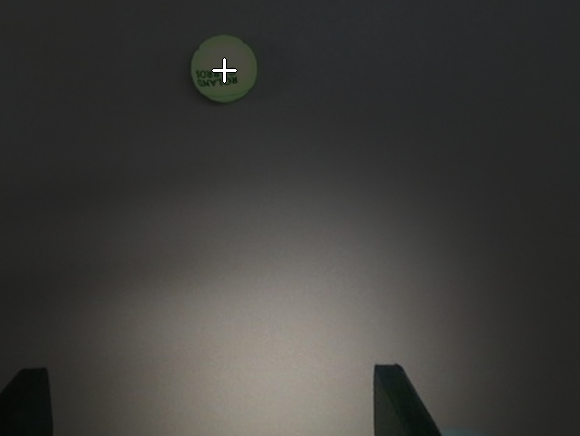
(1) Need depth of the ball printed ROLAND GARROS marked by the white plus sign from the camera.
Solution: 0.544 m
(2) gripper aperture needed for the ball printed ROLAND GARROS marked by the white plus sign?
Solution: 0.067 m
